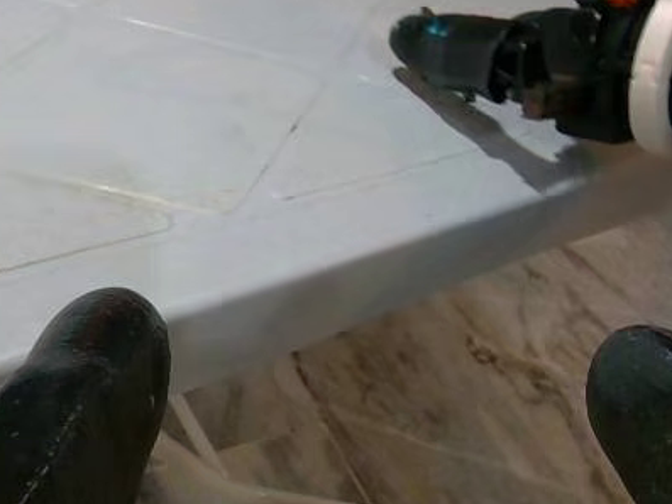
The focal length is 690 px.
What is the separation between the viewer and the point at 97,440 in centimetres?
7.1

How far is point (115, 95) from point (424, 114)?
0.415ft

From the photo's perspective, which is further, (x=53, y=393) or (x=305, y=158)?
(x=305, y=158)

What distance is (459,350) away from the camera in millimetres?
1144

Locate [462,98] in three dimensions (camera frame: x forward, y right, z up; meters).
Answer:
(0.316, 0.057, 0.068)

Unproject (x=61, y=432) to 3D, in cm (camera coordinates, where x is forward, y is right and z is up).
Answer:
(6.5, -2.7, -1.8)

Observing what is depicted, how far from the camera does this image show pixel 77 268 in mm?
202

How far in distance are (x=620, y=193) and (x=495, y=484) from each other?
2.547ft

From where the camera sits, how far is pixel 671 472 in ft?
0.26

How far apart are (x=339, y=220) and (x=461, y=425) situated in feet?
2.85

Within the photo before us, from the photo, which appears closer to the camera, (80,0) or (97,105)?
(97,105)

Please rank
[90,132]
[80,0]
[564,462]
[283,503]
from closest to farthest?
[90,132] < [80,0] < [283,503] < [564,462]

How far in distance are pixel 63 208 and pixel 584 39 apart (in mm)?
192

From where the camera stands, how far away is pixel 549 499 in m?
0.98

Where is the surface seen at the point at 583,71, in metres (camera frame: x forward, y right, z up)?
(0.257, 0.091, 0.066)

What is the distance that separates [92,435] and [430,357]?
107.8cm

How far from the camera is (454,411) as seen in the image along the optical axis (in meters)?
1.05

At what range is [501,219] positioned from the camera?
0.26 metres

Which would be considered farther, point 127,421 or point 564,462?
point 564,462

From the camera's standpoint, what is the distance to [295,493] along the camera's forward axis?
907 millimetres

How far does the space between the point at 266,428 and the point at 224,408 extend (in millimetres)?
68

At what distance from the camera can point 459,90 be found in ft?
1.00

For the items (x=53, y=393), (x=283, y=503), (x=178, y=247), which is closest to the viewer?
(x=53, y=393)
